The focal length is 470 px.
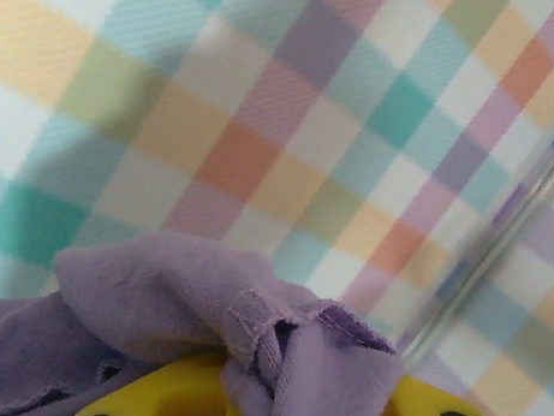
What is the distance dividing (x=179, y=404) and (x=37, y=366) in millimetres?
62

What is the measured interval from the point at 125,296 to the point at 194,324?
0.017 metres

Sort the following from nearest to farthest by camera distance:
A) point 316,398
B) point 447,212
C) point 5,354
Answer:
point 316,398
point 5,354
point 447,212

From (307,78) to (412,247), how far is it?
0.384 meters

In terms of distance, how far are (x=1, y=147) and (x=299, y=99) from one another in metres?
0.337

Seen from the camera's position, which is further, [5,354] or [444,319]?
[444,319]

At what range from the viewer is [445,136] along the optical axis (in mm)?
724

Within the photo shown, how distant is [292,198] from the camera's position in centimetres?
65.6

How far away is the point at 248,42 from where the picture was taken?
1.717 feet

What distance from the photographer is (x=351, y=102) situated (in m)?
0.622

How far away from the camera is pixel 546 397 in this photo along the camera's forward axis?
77.3 centimetres

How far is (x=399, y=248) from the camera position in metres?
0.804

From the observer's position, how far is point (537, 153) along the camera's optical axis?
2.759 feet

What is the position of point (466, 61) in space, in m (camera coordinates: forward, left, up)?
(0.670, -0.274, 0.210)

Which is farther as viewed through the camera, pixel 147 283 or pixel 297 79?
pixel 297 79

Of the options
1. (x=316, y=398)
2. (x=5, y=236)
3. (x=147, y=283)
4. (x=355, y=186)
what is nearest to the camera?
(x=316, y=398)

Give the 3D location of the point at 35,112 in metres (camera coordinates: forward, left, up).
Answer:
(0.465, 0.243, 0.096)

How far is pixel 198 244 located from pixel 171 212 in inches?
19.86

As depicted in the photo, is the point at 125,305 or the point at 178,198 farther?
the point at 178,198

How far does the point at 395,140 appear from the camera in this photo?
685mm

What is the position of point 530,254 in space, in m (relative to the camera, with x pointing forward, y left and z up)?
(0.858, -0.458, -0.083)

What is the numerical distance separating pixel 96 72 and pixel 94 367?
422mm

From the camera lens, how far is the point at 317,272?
2.451 feet
